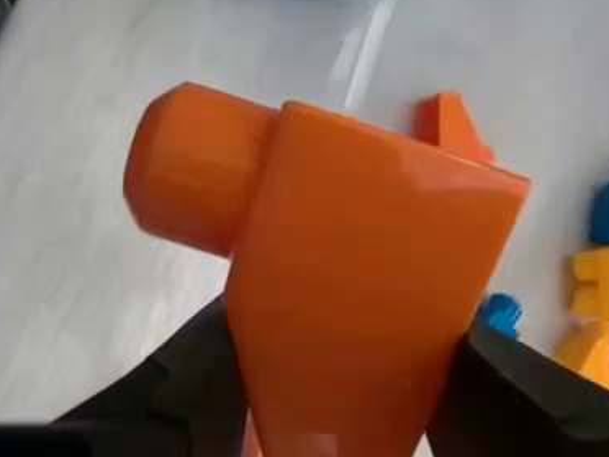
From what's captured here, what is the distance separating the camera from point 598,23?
0.515m

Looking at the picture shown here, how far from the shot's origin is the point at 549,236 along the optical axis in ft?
1.583

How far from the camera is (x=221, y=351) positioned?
2.97 inches

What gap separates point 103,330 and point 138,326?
0.86 inches

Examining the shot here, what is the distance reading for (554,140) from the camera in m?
0.489

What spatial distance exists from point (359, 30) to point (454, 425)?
38.1 centimetres

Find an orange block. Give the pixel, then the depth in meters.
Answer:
(328, 290), 0.082 meters

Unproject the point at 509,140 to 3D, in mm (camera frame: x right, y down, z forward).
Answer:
(178, -77, 469)

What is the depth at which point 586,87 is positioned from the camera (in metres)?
0.506

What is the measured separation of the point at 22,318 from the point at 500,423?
322 millimetres

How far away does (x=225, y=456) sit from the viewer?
0.076m

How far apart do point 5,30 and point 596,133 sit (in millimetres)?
498

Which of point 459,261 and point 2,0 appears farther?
point 2,0

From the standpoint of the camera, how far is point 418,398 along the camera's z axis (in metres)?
0.088

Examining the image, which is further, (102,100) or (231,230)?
(102,100)

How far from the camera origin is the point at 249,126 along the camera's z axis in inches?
3.25

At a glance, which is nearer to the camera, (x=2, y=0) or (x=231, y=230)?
(x=231, y=230)

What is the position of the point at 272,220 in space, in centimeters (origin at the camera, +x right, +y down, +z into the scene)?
(-0.5, -0.1, 8.0)
